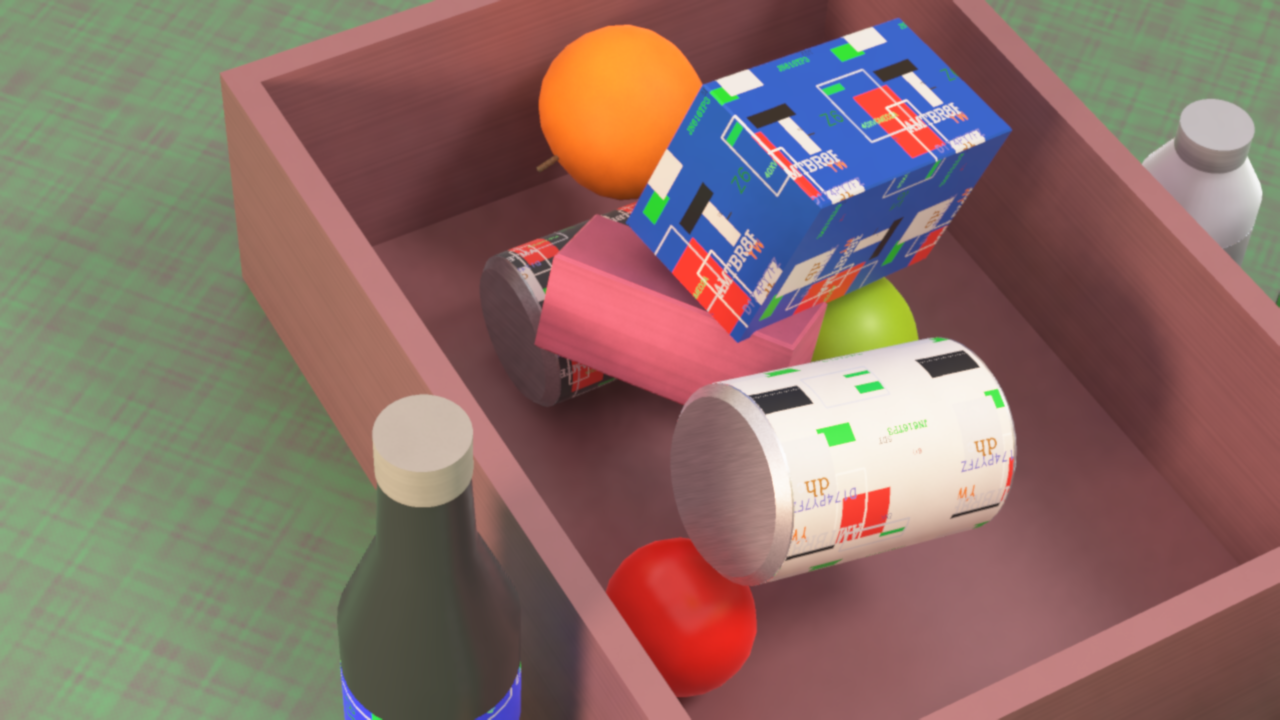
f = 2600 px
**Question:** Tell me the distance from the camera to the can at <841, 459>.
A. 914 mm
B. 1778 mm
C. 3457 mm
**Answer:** A.

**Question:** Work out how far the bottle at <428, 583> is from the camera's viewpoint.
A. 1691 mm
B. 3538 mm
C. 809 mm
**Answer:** C.

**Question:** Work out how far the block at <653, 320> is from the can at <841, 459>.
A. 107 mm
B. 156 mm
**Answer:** A.

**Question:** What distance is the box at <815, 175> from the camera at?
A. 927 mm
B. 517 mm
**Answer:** A.

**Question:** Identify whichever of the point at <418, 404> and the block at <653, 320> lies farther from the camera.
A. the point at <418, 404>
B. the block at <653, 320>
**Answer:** B.

